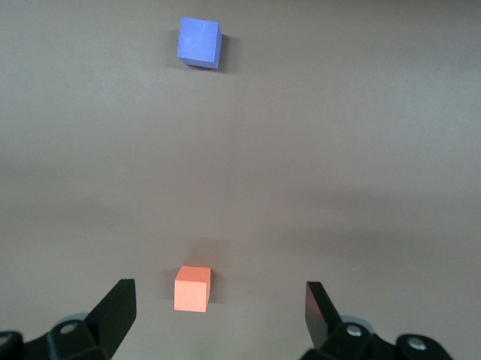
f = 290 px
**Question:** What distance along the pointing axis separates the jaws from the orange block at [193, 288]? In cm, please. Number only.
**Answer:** 36.2

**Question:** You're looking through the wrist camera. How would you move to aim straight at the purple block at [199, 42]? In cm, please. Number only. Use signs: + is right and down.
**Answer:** [-5.4, -24.3]

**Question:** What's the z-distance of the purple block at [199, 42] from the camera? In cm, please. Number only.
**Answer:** 45.4

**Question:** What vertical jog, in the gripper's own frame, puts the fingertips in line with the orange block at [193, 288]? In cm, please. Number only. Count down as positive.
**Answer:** 18.5

